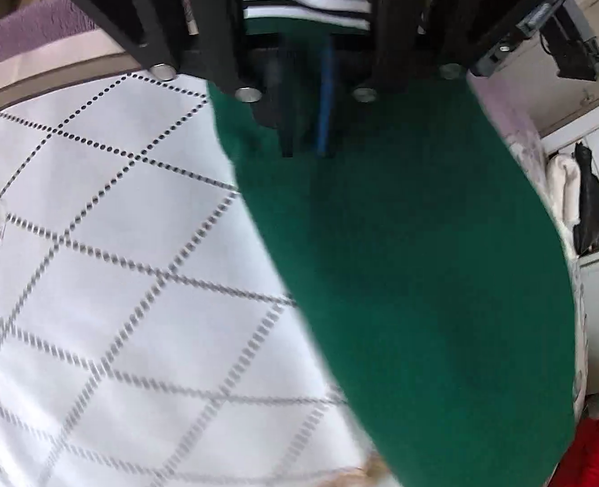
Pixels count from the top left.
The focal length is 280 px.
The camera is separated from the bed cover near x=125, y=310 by 9.8 centimeters.
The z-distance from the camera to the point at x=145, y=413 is 8.8 centimeters.
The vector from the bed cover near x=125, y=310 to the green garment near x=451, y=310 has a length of 13.8 centimeters.
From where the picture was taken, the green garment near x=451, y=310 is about 10.5 centimeters away.
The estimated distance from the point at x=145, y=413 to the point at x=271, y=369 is 6.1 centimeters.
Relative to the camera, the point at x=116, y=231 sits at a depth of 10.4 centimeters.
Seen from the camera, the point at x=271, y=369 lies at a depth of 11.6 centimeters.
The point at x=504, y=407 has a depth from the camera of 8.5 centimeters.
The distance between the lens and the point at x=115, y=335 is 9.3 centimeters.
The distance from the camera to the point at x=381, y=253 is 11.4 centimeters.
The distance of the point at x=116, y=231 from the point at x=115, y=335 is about 4.5 centimeters.
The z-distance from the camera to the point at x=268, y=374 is 11.5 centimeters.
